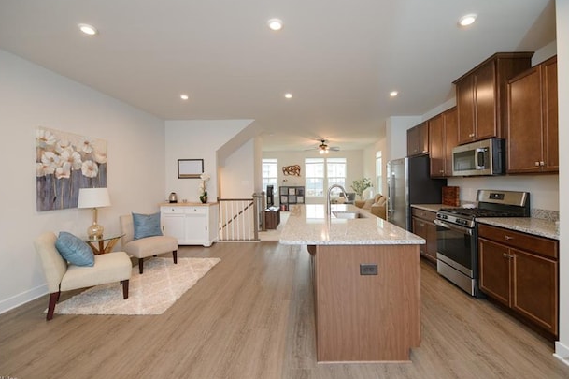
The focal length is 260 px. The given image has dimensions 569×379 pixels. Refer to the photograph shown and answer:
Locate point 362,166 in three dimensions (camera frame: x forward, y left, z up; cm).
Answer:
(1170, -357, 107)

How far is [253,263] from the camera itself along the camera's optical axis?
4230 mm

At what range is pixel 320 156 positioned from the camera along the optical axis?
39.6ft

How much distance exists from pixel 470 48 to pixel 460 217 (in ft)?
5.94

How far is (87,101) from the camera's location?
365cm

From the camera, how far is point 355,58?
9.20ft

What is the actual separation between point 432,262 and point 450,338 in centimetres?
193

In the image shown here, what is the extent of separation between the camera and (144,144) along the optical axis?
4.95m

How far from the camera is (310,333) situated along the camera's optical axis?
223cm

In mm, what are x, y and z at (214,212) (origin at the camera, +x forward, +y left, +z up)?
(5584, 1506, -497)

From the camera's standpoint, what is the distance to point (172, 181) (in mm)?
5664

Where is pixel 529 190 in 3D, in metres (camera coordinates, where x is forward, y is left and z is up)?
(2.87, -2.73, -0.01)

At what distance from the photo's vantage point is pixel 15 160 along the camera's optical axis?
2733mm

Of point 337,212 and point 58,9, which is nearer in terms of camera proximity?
point 58,9

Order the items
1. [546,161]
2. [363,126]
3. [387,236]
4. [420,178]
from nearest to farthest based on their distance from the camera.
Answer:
[387,236], [546,161], [420,178], [363,126]

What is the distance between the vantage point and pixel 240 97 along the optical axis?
4094 mm

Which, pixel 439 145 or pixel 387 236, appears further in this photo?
pixel 439 145

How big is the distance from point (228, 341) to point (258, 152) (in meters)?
5.75

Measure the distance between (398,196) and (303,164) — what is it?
7.59 meters

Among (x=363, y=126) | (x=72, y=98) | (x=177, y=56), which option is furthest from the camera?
(x=363, y=126)

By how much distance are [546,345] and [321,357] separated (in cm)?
176

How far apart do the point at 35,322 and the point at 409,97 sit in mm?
5407

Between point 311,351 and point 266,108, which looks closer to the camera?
point 311,351
